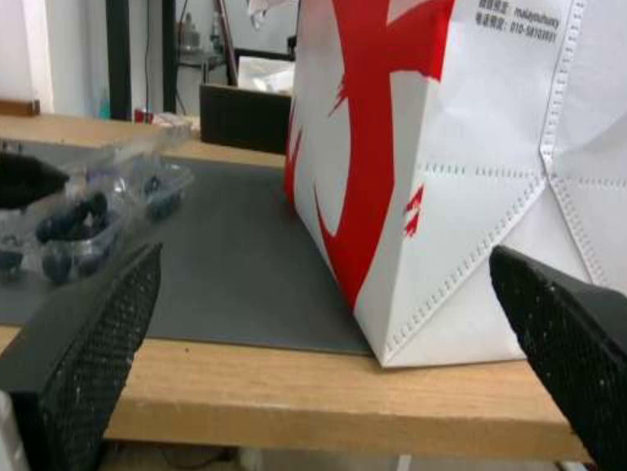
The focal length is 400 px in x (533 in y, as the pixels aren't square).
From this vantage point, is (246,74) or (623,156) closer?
(623,156)

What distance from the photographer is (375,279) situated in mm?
250

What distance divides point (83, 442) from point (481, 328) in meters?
0.239

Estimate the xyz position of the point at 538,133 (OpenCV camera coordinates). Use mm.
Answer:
(131, -45, 238)

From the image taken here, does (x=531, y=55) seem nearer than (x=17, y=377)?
No

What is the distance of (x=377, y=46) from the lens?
0.238m

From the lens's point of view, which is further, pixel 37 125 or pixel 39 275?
pixel 37 125

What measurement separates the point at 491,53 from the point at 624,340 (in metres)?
0.162

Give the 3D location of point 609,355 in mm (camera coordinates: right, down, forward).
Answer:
(57, 17, 79)

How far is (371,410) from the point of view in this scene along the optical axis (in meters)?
0.222

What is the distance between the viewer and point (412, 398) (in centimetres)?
23.3

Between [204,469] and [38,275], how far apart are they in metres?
0.975

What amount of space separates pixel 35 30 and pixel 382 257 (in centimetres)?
80.3

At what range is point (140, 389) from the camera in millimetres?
212

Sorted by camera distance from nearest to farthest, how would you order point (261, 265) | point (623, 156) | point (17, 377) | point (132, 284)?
point (17, 377) → point (132, 284) → point (623, 156) → point (261, 265)

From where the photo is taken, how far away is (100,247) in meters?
0.285

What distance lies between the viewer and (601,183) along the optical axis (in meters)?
0.258

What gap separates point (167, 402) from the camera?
0.208 metres

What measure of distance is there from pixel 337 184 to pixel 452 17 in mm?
123

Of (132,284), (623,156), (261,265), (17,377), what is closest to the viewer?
(17,377)

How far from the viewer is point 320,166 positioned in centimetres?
32.5

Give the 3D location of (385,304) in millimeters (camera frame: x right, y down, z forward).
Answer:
(42, 32, 240)

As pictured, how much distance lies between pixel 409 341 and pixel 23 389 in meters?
0.213
